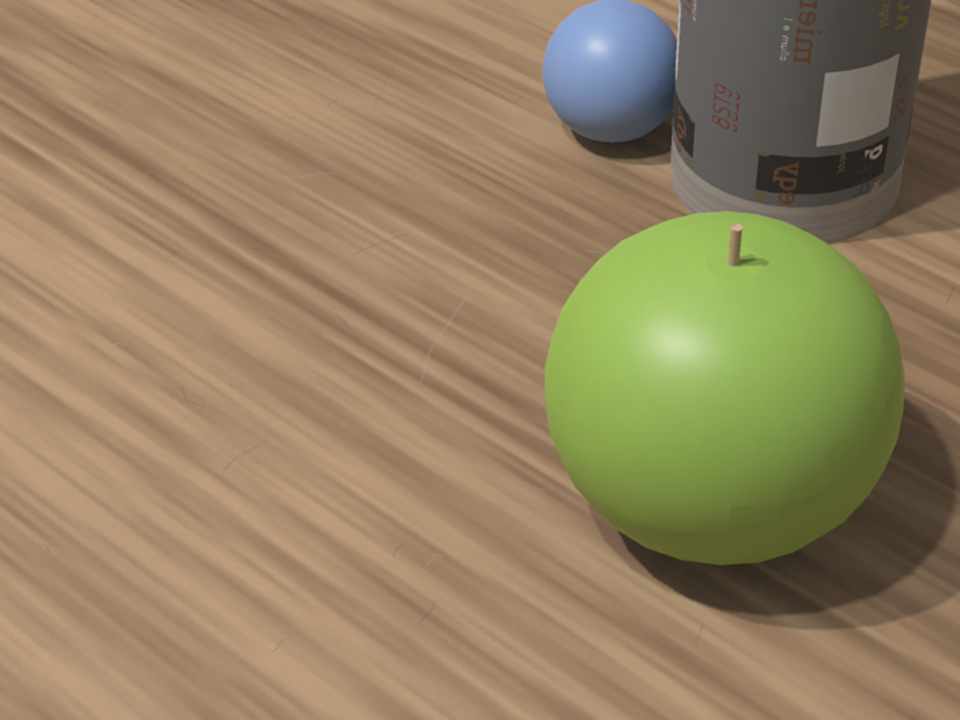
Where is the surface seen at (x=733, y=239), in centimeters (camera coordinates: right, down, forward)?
(5.5, -2.6, 39.4)

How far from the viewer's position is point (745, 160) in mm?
504

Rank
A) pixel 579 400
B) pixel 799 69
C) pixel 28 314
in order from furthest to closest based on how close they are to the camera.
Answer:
1. pixel 28 314
2. pixel 799 69
3. pixel 579 400

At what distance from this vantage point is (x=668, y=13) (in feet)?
2.000

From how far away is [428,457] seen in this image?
1.527 feet

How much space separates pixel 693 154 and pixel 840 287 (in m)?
0.127

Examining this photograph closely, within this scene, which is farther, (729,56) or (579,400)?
(729,56)

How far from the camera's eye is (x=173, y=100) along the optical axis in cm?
58.1

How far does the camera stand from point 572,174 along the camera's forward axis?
1.798ft

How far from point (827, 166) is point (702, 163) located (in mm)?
36

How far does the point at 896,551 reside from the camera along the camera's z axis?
0.439 metres

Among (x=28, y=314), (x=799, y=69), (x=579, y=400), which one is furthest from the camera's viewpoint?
(x=28, y=314)

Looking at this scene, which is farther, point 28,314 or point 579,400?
point 28,314

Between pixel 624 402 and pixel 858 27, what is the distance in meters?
0.139

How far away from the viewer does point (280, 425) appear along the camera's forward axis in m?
0.475

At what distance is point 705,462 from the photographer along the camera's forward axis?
0.389 metres

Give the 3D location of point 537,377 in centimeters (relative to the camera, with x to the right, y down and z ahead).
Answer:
(1.5, 0.5, 48.5)

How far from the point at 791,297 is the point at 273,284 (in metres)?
0.176

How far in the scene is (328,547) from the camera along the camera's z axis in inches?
17.50

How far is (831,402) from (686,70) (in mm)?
149

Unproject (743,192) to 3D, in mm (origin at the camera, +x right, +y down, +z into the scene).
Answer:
(74, -47, 512)

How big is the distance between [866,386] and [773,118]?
119mm
